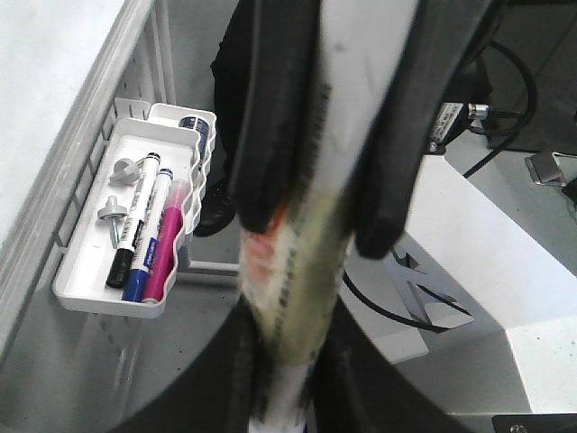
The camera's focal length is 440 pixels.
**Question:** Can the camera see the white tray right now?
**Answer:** yes

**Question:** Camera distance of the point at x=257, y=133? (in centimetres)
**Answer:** 7.3 cm

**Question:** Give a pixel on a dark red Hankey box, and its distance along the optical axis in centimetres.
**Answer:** not in frame

